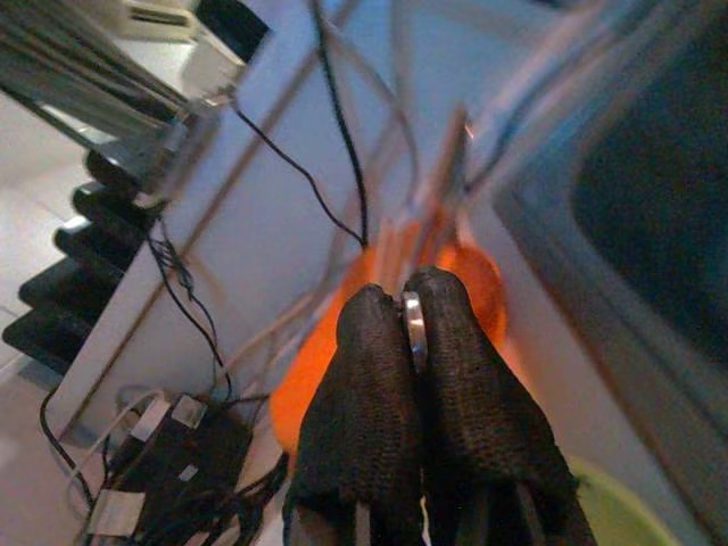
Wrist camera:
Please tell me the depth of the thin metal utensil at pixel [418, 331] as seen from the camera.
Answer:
around 7.7 cm
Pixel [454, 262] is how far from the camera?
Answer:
around 25.4 cm
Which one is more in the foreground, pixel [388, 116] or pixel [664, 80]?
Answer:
pixel [664, 80]
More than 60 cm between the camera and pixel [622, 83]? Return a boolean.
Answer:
false
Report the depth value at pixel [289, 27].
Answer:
around 38.1 cm
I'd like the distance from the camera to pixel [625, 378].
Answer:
around 18.7 cm
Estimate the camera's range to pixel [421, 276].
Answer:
around 8.9 cm
